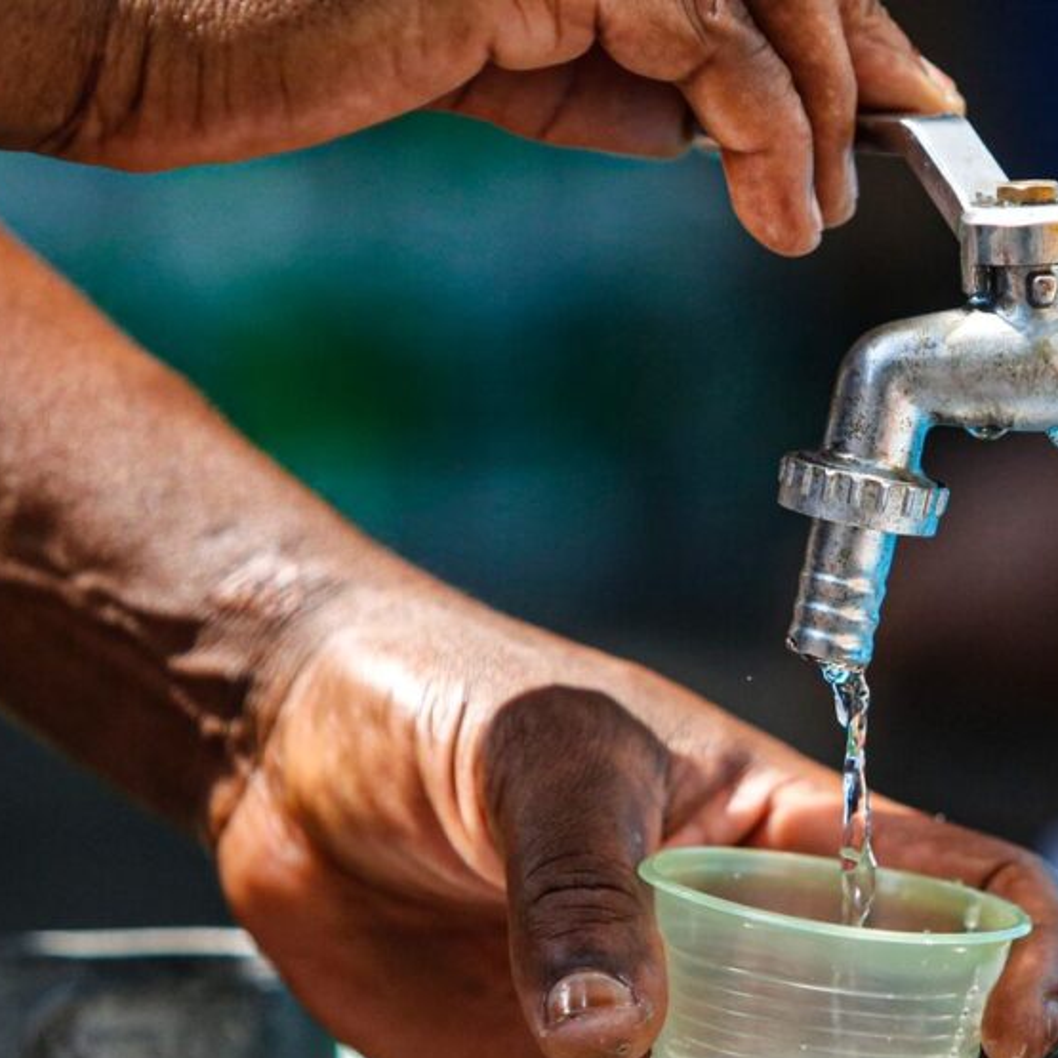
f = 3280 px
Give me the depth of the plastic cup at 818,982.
The depth is 61 cm.
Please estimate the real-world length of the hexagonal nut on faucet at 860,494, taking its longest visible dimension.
3 cm end to end.
